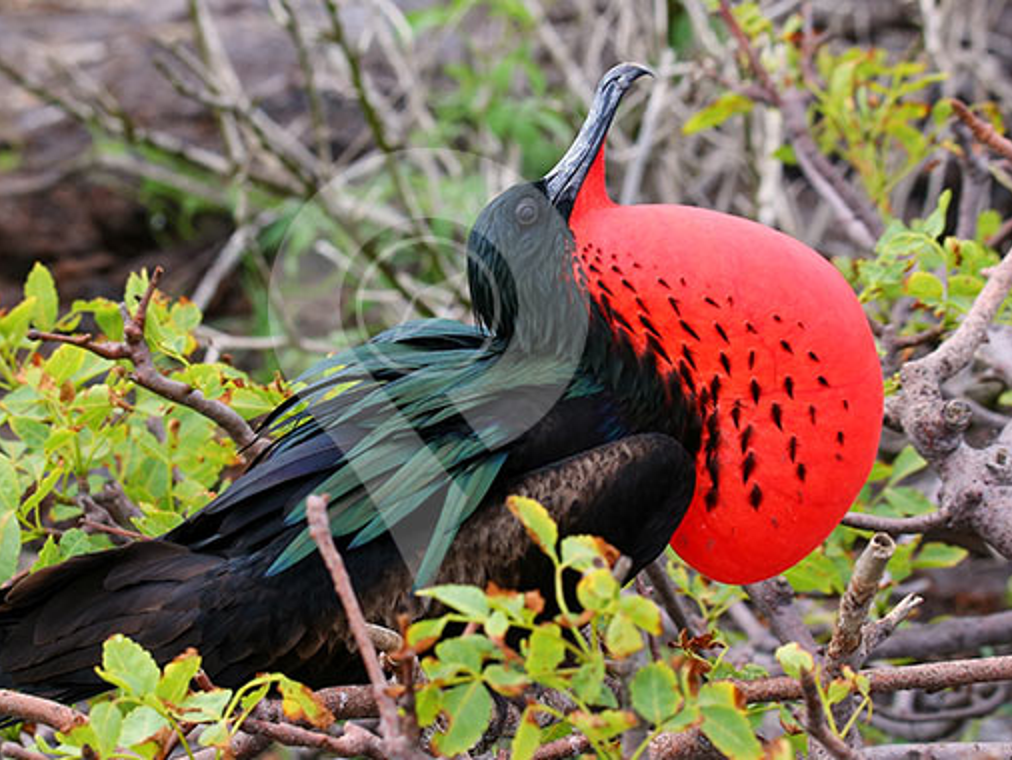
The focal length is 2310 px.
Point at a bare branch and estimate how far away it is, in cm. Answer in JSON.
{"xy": [157, 377], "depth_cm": 157.1}
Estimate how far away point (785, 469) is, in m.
1.56
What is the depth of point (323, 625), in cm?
165.4
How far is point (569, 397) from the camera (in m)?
1.68
